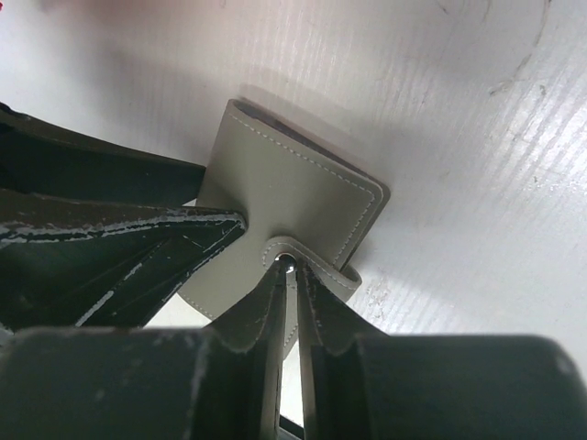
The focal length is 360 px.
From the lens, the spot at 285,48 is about 14 cm away.
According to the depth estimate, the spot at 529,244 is 14 cm from the camera.
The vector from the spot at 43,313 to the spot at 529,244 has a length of 17 cm.
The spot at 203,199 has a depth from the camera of 17 cm.
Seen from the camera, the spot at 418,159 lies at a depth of 14 cm.
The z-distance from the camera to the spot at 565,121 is 12 cm.
